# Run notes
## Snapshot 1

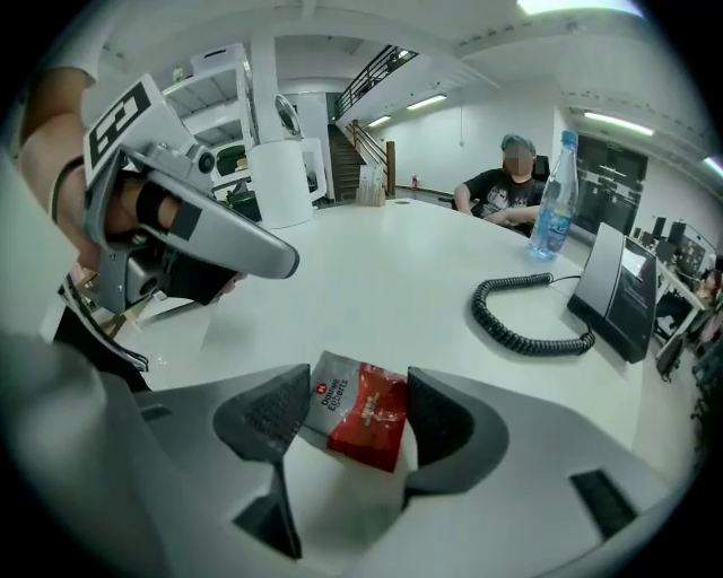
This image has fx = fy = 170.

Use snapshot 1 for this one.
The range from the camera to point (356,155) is 415 centimetres.
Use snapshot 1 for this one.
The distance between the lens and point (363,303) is 17 centimetres.
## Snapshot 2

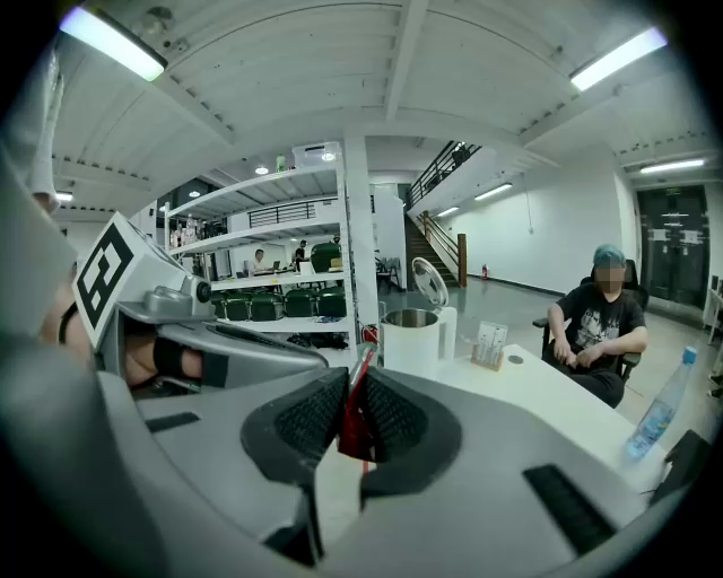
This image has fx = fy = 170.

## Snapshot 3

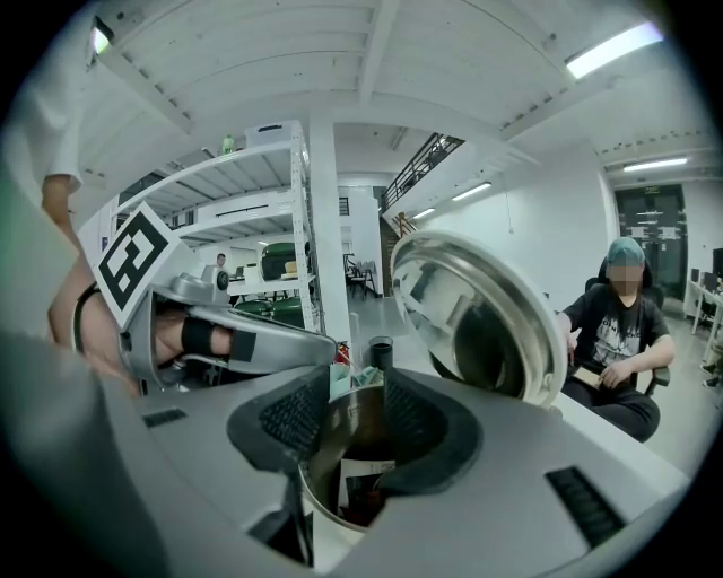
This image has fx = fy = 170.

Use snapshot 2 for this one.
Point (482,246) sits 430 centimetres from the camera.
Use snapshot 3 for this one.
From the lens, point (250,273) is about 93 centimetres away.
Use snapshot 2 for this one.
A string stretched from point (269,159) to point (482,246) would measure 766 centimetres.
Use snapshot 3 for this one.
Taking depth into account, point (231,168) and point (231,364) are 142 centimetres apart.
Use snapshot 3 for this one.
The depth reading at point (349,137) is 512 centimetres.
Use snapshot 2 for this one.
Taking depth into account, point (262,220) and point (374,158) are 566 centimetres apart.
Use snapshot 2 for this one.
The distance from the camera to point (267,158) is 480 centimetres.
